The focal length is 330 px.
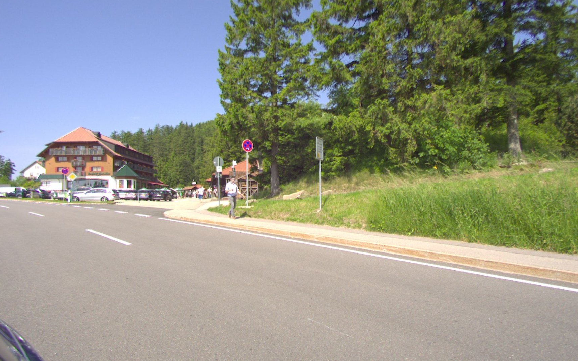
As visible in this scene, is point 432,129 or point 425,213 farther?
point 432,129

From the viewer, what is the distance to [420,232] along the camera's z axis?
9.24 metres

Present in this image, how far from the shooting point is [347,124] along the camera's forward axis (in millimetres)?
17326

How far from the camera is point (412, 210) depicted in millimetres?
9818

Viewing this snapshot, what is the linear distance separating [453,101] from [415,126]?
12.0 ft

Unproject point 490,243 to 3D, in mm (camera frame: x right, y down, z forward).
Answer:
(4757, 1451, 7988)

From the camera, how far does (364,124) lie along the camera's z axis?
17.7 m

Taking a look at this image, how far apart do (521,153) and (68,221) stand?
20994 millimetres

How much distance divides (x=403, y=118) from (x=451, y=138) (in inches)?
105

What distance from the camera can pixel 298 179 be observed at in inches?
903

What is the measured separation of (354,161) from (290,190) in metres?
4.59

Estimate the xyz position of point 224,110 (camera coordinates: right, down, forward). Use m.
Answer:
(-4.46, -4.72, 23.01)

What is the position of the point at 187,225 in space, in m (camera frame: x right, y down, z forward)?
(-3.86, 1.68, 12.68)

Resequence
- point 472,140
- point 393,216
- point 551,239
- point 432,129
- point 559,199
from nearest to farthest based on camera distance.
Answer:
point 551,239, point 559,199, point 393,216, point 432,129, point 472,140

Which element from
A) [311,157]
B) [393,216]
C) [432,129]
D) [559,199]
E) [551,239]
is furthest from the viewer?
[311,157]

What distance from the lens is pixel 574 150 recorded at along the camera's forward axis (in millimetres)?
18358

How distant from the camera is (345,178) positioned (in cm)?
1954

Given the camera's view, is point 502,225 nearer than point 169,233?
Yes

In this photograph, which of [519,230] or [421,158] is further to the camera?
[421,158]

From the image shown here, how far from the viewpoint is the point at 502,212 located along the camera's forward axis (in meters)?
8.30

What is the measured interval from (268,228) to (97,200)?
2965 cm

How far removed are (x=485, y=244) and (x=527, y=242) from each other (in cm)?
82

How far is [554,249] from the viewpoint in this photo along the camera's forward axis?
719cm
